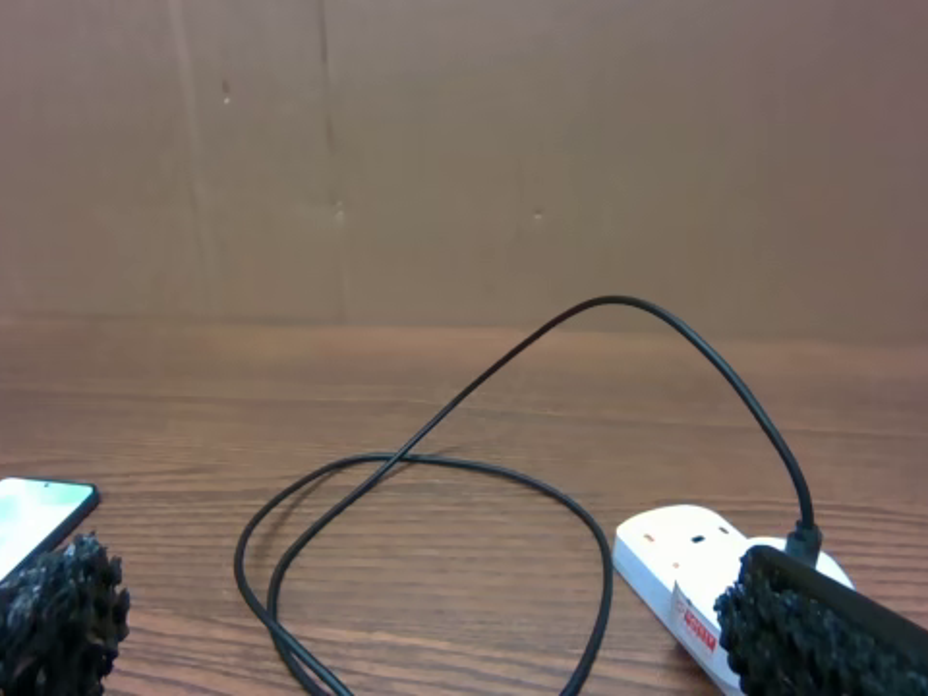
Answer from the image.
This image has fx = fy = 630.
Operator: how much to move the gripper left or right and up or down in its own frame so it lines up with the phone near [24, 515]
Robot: 24.9 cm left, 17.9 cm down
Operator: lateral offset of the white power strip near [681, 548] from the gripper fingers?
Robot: 12.5 cm right
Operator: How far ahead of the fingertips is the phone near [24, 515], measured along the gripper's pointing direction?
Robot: about 22.6 cm
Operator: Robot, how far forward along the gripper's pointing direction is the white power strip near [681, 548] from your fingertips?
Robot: about 17.5 cm
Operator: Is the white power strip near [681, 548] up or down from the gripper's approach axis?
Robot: down
